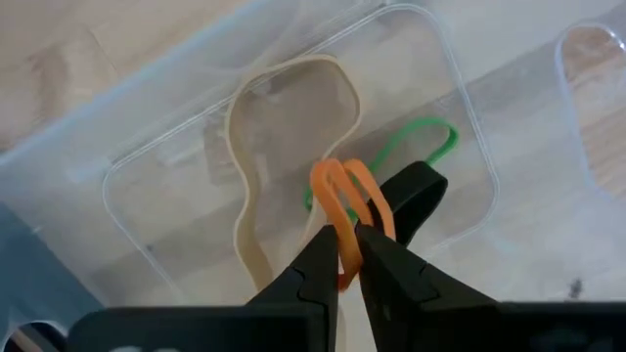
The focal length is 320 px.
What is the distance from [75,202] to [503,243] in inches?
8.68

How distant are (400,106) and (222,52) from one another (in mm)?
81

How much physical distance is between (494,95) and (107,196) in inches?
7.43

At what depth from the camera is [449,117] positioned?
0.482 feet

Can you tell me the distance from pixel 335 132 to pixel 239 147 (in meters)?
0.045

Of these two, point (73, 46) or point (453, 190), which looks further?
point (453, 190)

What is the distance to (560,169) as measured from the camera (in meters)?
0.158

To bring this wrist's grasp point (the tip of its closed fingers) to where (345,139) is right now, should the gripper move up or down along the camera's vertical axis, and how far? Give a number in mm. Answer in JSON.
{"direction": "up", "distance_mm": 38}

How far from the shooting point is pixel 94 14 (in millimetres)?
126

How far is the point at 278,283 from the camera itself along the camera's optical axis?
0.066 m

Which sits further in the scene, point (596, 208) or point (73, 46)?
point (596, 208)

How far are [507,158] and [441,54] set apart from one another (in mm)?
62

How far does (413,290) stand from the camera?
0.063m

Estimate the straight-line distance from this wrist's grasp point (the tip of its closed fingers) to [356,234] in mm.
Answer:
9

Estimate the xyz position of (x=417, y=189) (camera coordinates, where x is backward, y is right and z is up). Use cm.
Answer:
(-12.8, 4.1, -0.4)

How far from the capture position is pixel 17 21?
0.125 metres

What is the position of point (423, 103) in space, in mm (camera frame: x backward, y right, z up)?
(-144, 49, 35)

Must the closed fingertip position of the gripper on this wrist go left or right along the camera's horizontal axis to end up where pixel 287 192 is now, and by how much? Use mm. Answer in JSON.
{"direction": "left", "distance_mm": 24}

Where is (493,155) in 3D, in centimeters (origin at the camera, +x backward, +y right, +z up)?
(-15.4, 8.7, 1.1)

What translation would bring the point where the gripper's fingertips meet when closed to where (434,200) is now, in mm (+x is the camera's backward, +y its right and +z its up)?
(-21, 39, 10)

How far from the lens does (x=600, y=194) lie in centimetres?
16.4

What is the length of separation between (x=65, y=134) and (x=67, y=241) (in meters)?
0.055

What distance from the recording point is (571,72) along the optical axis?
14.3 centimetres

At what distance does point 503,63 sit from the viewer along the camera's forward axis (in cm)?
14.0

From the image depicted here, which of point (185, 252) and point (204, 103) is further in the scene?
point (185, 252)
